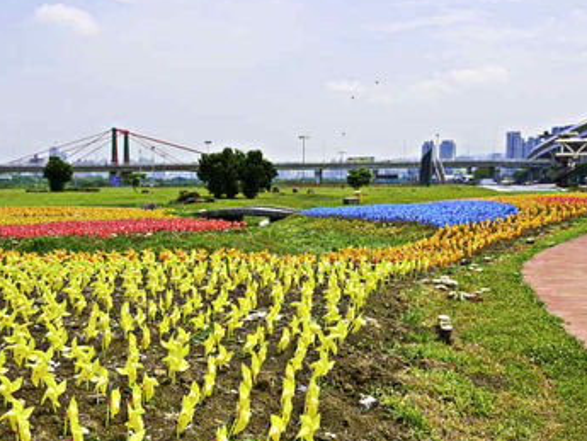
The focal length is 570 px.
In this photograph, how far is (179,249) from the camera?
1187 cm

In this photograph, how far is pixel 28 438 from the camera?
10.1 ft

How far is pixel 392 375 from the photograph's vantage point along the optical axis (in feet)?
17.7

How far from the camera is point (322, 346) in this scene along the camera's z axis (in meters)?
5.29

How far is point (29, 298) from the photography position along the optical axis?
273 inches

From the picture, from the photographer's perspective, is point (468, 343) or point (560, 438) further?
point (468, 343)

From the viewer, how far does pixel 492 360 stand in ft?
20.4

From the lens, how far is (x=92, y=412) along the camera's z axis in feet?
12.6

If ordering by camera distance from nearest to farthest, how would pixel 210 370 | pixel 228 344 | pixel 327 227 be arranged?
pixel 210 370 → pixel 228 344 → pixel 327 227

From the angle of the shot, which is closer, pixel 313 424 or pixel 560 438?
pixel 313 424

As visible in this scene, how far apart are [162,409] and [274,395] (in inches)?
37.5

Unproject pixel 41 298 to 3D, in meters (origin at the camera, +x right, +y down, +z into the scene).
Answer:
(-3.11, 0.97, 6.73)

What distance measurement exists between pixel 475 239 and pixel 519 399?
847 centimetres

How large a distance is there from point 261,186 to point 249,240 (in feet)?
80.6

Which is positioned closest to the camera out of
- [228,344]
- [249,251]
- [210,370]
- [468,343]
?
[210,370]

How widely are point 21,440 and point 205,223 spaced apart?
46.2 feet

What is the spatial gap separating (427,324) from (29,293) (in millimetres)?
5155

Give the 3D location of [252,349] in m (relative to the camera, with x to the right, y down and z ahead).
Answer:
(-0.39, 1.22, 5.29)

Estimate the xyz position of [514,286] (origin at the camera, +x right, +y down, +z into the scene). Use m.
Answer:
(3.52, 1.09, 9.59)

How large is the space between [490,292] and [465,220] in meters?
7.78

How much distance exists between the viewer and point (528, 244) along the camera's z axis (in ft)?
46.9

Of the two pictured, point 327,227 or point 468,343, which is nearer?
point 468,343

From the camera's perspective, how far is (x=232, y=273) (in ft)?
29.3
